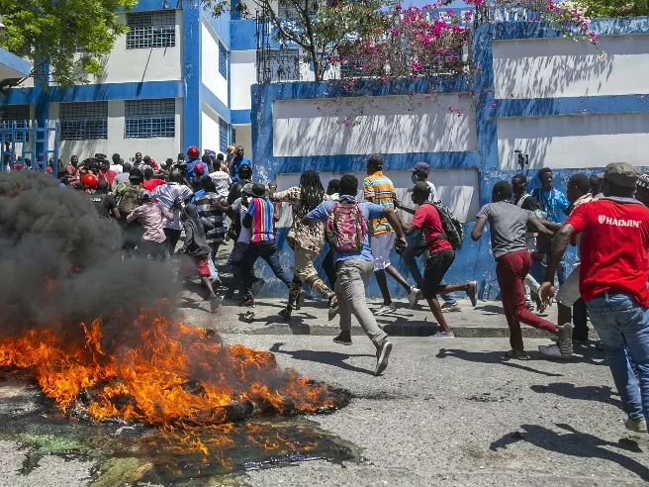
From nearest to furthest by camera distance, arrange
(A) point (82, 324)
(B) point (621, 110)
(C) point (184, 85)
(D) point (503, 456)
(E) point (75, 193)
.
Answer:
(D) point (503, 456), (A) point (82, 324), (E) point (75, 193), (B) point (621, 110), (C) point (184, 85)

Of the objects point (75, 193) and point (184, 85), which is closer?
point (75, 193)

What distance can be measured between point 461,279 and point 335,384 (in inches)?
228

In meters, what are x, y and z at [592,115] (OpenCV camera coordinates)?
(4.21, -2.02, 11.40)

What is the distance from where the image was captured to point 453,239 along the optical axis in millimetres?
8329

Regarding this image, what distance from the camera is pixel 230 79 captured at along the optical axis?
88.5 ft

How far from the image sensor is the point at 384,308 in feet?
31.8

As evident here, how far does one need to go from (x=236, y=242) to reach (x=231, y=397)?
5053 mm

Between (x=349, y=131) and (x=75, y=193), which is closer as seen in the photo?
(x=75, y=193)

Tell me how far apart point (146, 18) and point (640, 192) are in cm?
1948

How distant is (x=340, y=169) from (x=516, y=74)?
10.4 feet

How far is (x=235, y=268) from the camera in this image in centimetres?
992

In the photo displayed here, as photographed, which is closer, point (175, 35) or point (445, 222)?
point (445, 222)

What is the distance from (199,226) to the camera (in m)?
9.64

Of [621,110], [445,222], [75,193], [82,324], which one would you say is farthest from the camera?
[621,110]

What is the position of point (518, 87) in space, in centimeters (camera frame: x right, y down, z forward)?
(308, -247, 1144)

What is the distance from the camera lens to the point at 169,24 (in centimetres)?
2236

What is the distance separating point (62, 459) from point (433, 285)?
188 inches

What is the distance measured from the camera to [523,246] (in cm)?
703

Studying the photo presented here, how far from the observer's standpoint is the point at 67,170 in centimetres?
1606

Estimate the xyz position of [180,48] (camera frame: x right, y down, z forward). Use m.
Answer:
(-4.49, -6.07, 22.27)

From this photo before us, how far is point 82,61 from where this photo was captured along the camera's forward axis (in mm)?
21430

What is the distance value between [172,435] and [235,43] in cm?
2426
